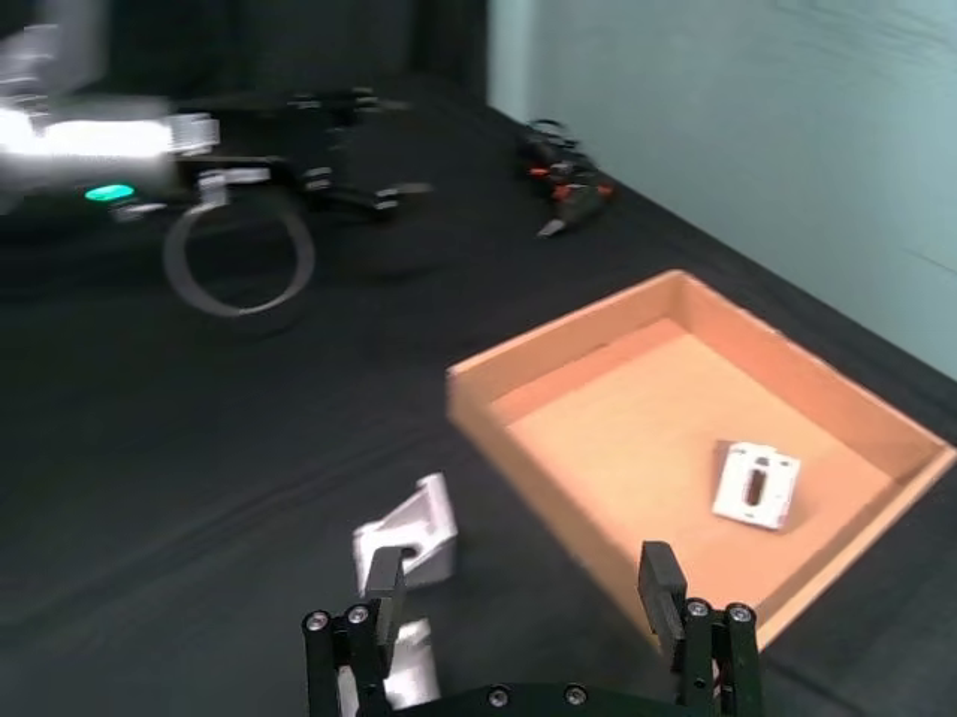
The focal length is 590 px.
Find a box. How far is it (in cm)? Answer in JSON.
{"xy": [606, 411], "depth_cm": 37.5}
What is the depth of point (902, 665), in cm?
27.3
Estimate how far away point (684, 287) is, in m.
0.429
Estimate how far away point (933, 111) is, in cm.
59.8
